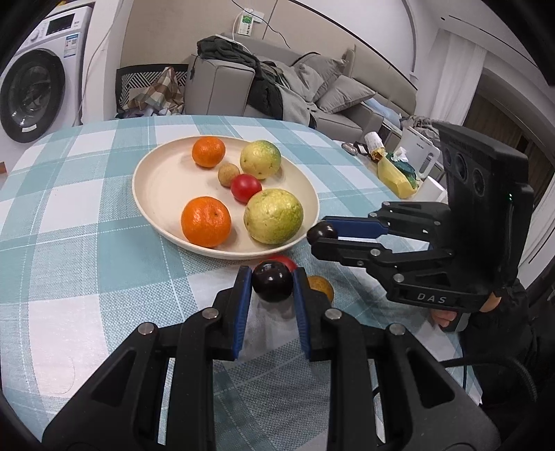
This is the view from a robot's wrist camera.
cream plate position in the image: <160, 180>
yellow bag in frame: Yes
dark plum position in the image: <272, 282>
